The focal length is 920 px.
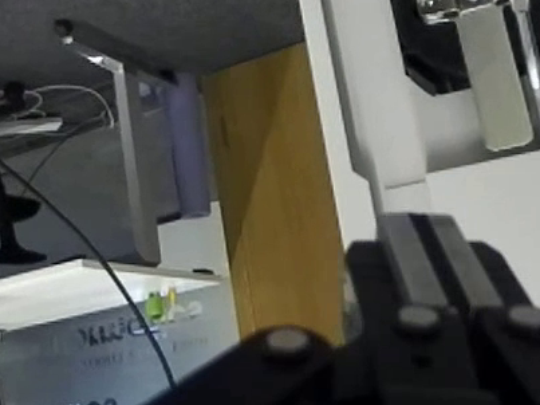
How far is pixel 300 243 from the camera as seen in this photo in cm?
314.1

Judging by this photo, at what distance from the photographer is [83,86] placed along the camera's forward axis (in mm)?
3243

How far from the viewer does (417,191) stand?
0.40 meters

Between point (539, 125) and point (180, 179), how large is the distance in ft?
10.08

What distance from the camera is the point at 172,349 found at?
352.8 centimetres

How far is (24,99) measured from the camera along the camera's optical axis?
3.18 m

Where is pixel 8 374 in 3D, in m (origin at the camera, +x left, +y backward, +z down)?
(1.005, -3.517, 0.659)

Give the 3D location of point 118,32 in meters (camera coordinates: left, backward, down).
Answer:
(0.481, -2.869, -0.538)

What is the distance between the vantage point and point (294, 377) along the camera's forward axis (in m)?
0.12

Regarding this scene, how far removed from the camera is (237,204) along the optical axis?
3.31 metres

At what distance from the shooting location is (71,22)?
271.1cm

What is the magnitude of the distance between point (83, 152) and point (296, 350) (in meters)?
3.80

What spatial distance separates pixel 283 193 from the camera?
320.1 centimetres

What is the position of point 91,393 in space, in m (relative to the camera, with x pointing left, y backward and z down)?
(0.721, -3.709, 0.767)

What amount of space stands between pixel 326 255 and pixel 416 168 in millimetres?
2689
